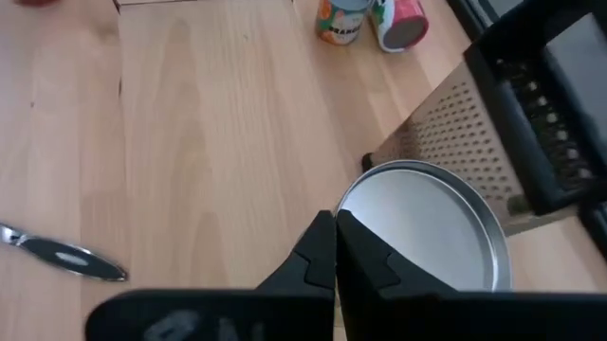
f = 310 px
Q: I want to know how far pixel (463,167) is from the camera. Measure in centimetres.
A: Estimated at 20.5 centimetres.
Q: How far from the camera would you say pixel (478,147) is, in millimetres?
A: 191 millimetres.
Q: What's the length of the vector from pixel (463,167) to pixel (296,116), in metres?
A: It's about 0.164 metres.
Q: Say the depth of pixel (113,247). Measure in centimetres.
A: Approximately 28.5 centimetres.
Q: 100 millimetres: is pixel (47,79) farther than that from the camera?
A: Yep
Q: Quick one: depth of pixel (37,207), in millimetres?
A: Somewhere near 290 millimetres.
